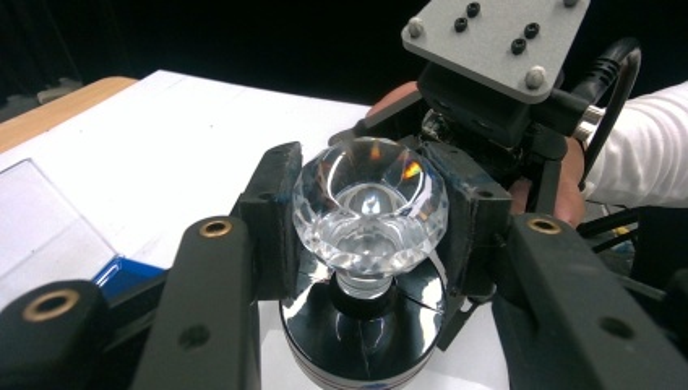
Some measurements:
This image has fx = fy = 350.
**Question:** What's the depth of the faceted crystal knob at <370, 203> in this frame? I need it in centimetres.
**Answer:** Roughly 9.2 centimetres

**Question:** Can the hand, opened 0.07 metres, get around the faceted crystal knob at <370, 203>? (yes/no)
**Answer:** Yes

